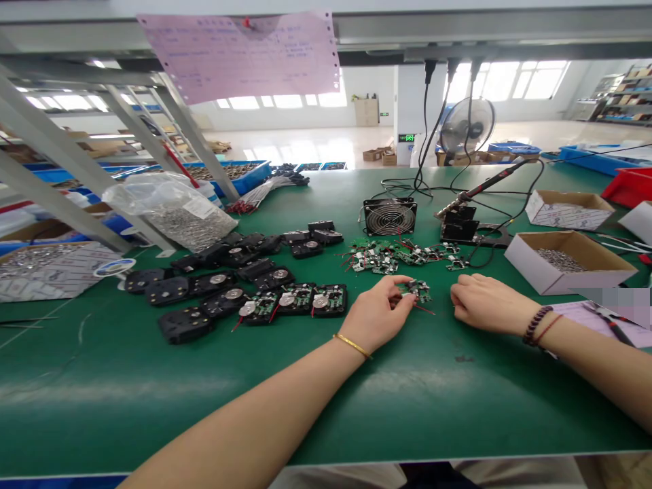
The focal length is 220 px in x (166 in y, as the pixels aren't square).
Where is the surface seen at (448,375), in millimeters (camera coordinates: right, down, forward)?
(152, 220, 251)

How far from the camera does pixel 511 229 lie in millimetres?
492

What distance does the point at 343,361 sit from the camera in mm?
236

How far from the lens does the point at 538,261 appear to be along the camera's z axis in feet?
0.96

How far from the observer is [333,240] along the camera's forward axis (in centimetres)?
52.7

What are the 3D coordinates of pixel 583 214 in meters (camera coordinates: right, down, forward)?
(0.603, -0.094, 0.387)

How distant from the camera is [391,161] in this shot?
3.20 meters

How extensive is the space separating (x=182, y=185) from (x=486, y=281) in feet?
2.19

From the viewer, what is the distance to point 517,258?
1.132 ft

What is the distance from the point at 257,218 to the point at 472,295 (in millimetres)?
718

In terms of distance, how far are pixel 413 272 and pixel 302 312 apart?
220 millimetres

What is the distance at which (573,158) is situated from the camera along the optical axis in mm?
749

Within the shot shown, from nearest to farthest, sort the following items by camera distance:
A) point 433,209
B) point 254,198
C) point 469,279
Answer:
point 469,279
point 433,209
point 254,198

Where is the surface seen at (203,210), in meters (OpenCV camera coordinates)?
(-0.272, -0.106, 0.587)

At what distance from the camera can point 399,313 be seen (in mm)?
272

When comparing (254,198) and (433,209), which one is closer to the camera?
(433,209)

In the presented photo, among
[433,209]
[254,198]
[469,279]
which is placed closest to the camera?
[469,279]

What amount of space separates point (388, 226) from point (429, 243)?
133mm

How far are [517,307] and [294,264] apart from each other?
16.53 inches

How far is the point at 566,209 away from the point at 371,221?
1.546 feet

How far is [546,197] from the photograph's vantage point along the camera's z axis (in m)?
0.47

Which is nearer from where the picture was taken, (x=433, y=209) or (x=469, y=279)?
(x=469, y=279)
